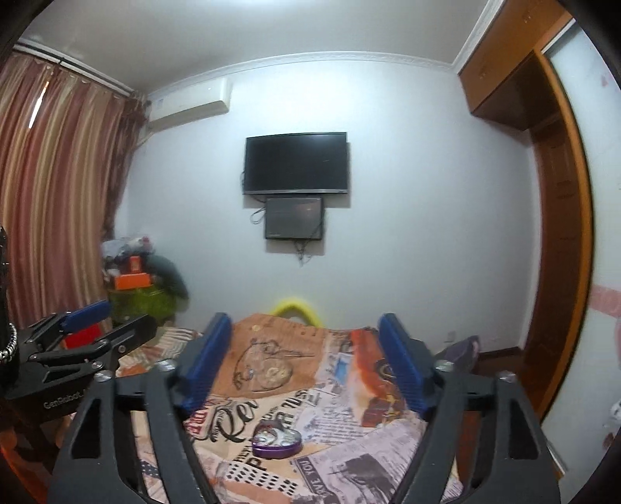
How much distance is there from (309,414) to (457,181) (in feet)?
5.729

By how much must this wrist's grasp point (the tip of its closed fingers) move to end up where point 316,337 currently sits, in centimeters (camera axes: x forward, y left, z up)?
(86.8, -6.1, -31.8)

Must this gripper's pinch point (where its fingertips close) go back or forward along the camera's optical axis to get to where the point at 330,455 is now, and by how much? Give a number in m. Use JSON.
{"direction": "forward", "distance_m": 0.216}

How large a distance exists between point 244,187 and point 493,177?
1.945 meters

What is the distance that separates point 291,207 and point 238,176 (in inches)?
19.90

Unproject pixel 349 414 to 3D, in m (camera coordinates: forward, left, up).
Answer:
(0.478, -0.112, -0.380)

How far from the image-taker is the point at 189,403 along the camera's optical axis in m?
0.075

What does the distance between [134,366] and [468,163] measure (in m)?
2.421

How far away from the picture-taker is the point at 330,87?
5.002 ft

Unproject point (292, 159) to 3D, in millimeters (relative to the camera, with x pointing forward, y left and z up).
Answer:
(1555, 66, 667)

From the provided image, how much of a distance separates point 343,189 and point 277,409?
135.7 cm

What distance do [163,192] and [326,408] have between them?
2.065 meters

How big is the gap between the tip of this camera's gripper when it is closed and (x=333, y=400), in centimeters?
57.8

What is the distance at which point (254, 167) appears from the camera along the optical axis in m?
1.596

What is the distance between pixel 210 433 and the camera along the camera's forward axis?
397mm

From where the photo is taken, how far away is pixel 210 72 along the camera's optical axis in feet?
5.356

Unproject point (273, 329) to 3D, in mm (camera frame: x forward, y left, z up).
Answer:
(935, 119, -296)

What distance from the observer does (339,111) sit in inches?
60.47

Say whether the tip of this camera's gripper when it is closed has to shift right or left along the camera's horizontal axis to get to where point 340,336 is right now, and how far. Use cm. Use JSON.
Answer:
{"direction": "right", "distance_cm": 16.8}

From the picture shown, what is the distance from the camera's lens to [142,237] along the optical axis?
64.86 inches

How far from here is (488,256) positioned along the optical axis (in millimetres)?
1437

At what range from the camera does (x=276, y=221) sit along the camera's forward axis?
1.600 metres
